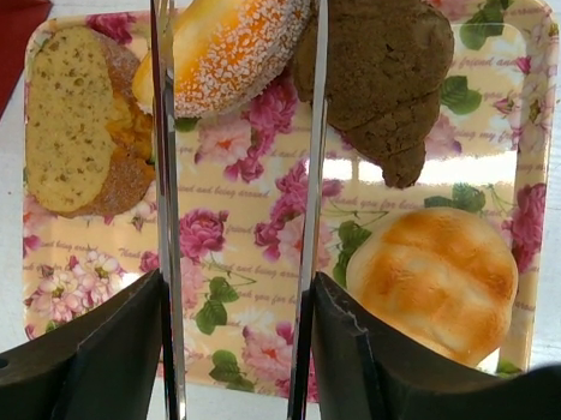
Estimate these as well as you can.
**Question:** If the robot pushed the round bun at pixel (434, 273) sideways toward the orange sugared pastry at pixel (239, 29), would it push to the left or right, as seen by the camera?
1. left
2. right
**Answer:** 1.

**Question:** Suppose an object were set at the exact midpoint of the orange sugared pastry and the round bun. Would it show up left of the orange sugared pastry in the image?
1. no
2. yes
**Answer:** 1.

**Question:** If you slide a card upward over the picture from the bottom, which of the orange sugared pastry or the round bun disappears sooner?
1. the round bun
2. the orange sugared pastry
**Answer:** 1.

